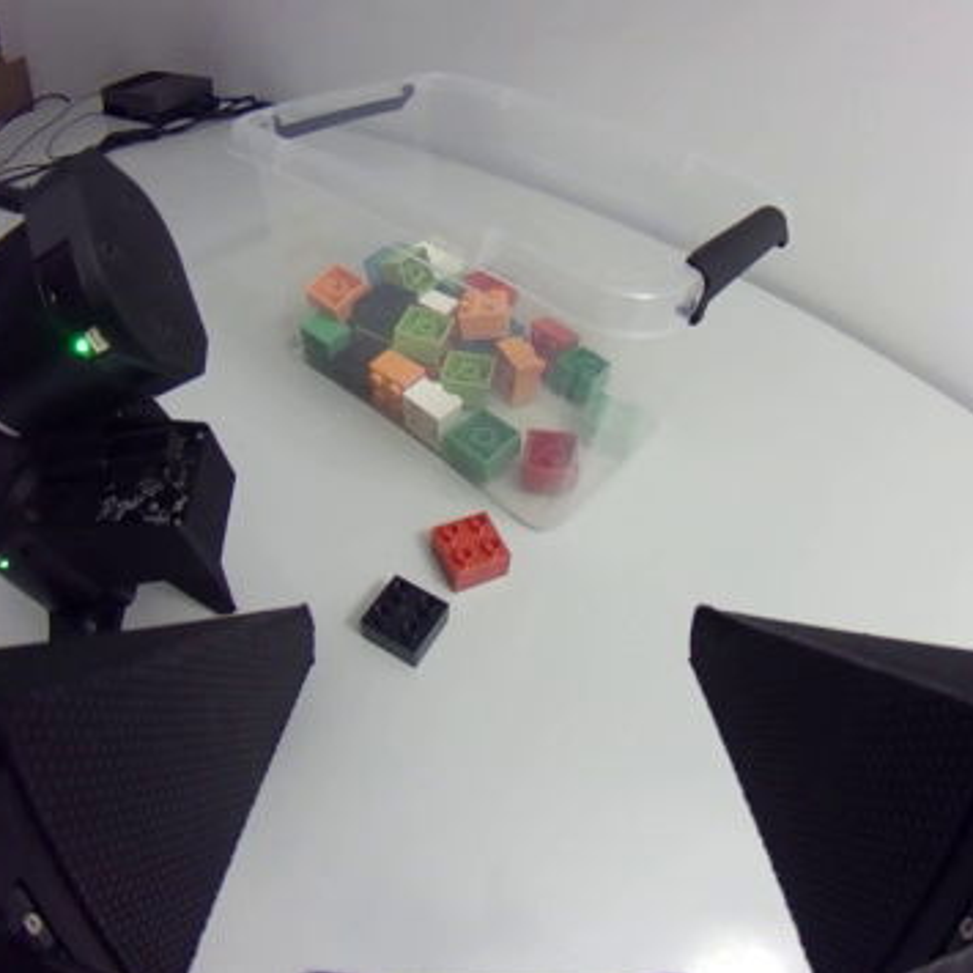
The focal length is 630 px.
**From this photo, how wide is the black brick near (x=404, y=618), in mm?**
34 mm, roughly.

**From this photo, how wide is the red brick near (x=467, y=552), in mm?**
37 mm, roughly.

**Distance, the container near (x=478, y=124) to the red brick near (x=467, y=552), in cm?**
That's roughly 30.1 cm.

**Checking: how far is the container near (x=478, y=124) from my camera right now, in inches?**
15.8 in from the camera.

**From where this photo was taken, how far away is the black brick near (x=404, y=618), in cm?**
It's roughly 28.9 cm from the lens.

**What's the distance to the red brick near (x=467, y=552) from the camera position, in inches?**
Looks like 12.4 in.

